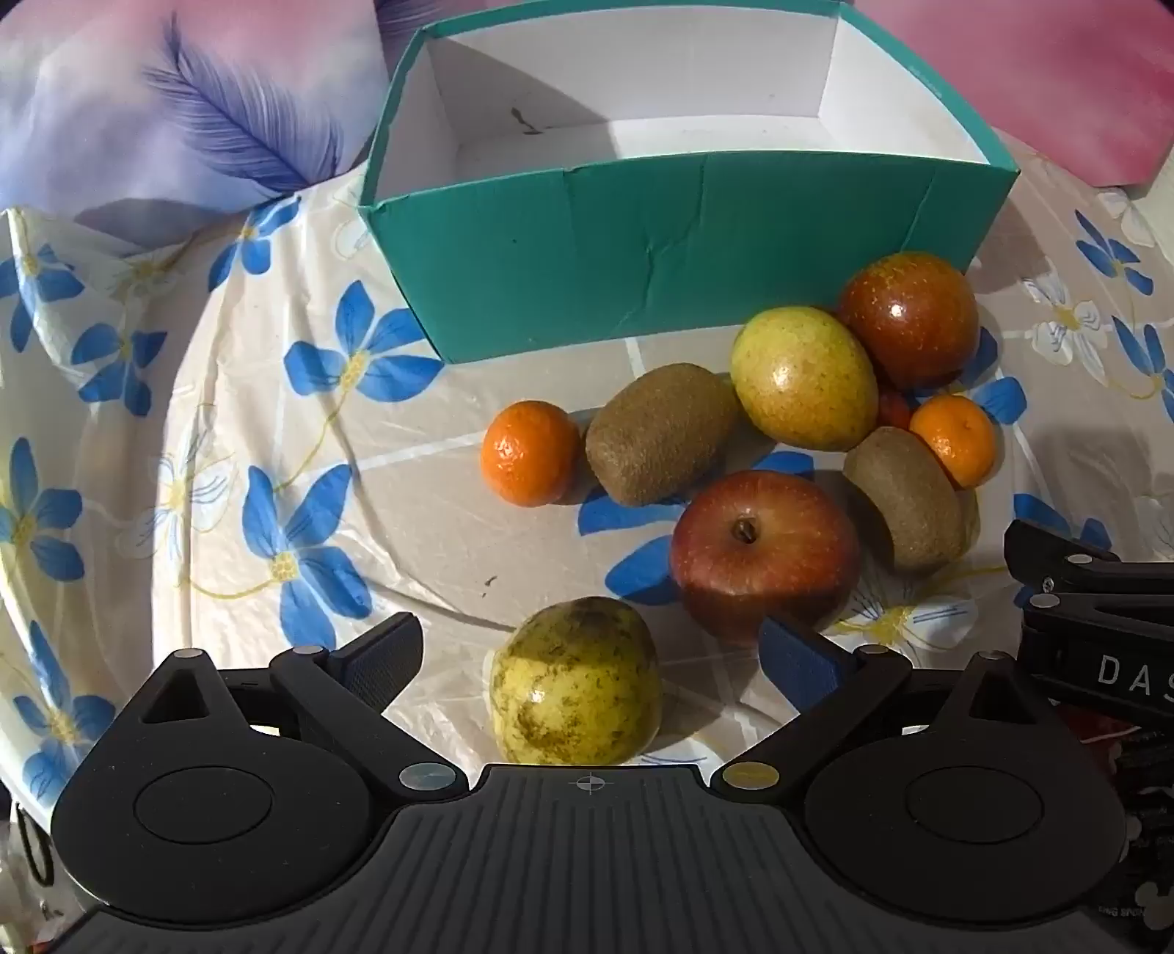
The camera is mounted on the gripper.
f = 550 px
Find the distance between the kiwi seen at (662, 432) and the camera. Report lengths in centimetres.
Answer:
The kiwi seen at (662, 432) sits about 20.6 cm away.
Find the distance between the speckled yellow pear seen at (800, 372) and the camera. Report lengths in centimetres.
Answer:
The speckled yellow pear seen at (800, 372) sits about 19.7 cm away.
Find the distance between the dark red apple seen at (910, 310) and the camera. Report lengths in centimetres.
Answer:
The dark red apple seen at (910, 310) sits about 19.1 cm away.
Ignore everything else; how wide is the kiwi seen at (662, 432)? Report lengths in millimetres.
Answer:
46 mm wide.
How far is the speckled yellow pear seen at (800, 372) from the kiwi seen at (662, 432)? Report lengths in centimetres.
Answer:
My estimate is 5.9 cm.
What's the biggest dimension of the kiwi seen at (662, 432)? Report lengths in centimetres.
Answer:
Looks like 6.7 cm.
